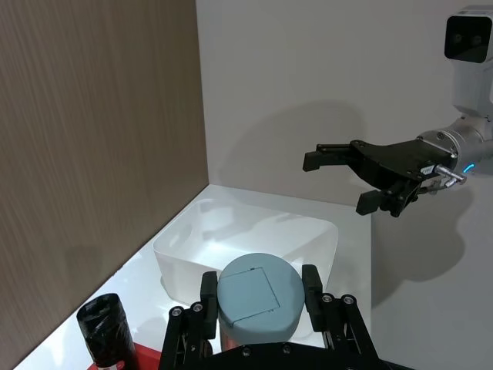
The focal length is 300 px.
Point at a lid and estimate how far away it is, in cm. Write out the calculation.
Location: (257, 297)
Opposite edges: (218, 300), (304, 296)
Size in pixels = sqrt((304 - 218)^2 + (300 - 296)^2) = 86 px
True size ≈ 4.8 cm
Depth = focal length * true size / size in pixels = 300 * 4.8 / 86 = 16.7 cm
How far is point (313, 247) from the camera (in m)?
0.61
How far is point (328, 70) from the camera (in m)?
0.73
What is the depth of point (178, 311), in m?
0.16
